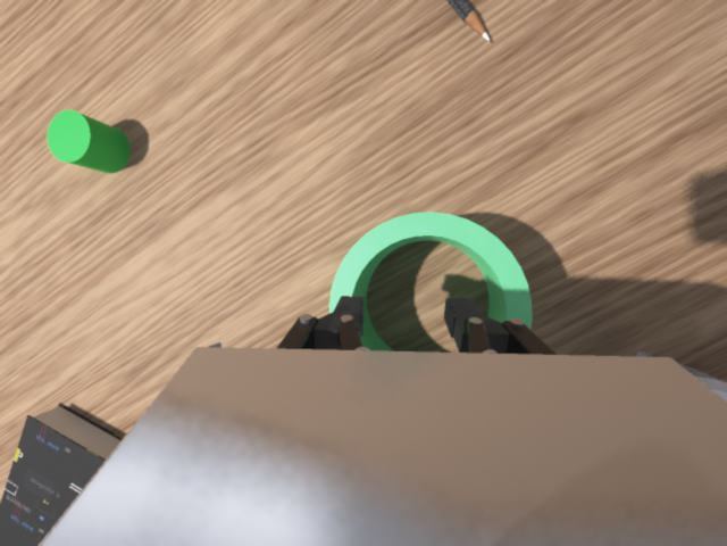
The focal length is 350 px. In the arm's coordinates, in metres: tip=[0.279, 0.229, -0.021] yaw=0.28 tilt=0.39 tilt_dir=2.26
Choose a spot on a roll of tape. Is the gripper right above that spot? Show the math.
Roll of tape: at (437, 225)
Spot straight below the gripper: (411, 292)
Offset right in the image ~ 0.014 m
Offset up in the image ~ 0.038 m
Image right, in the arm's axes = (cos(yaw), sin(yaw)) = (cos(0.28), sin(0.28)) = (0.961, 0.276)
Image up, in the arm's axes = (-sin(yaw), cos(yaw)) = (-0.276, 0.961)
Move = offset right * image right + offset up * image up = 0.014 * (0.961, 0.276) + 0.038 * (-0.276, 0.961) = (0.003, 0.040) m
Goal = tip + move = (0.279, 0.229) + (0.003, 0.040) = (0.282, 0.269) m
Distance to move = sqrt(0.003**2 + 0.040**2) = 0.040 m
Lined up (within 0.02 m)? 0.040 >= 0.02, so no
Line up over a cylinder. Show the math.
Cylinder: at (88, 142)
Spot straight below the gripper: (411, 292)
Offset right in the image ~ -0.207 m
Offset up in the image ~ 0.092 m
Image right, in the arm's axes = (cos(yaw), sin(yaw)) = (cos(0.28), sin(0.28)) = (0.961, 0.276)
Image up, in the arm's axes = (-sin(yaw), cos(yaw)) = (-0.276, 0.961)
Move = offset right * image right + offset up * image up = -0.207 * (0.961, 0.276) + 0.092 * (-0.276, 0.961) = (-0.224, 0.031) m
Goal = tip + move = (0.279, 0.229) + (-0.224, 0.031) = (0.055, 0.260) m
Distance to move = sqrt((-0.224)**2 + 0.031**2) = 0.226 m
Lined up to begin with (within 0.02 m)? 0.226 >= 0.02, so no
